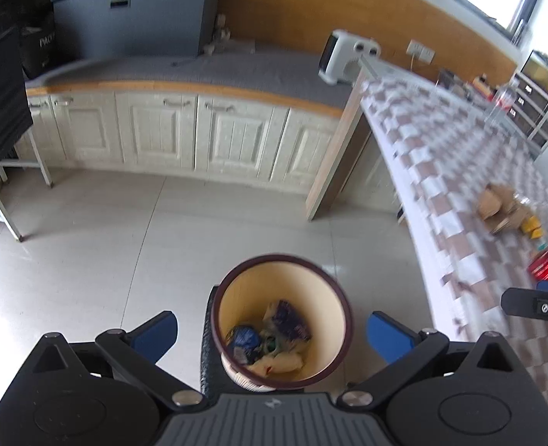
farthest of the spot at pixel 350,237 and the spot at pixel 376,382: the spot at pixel 350,237
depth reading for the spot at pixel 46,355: 6.5 centimeters
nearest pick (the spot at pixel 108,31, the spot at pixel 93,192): the spot at pixel 108,31
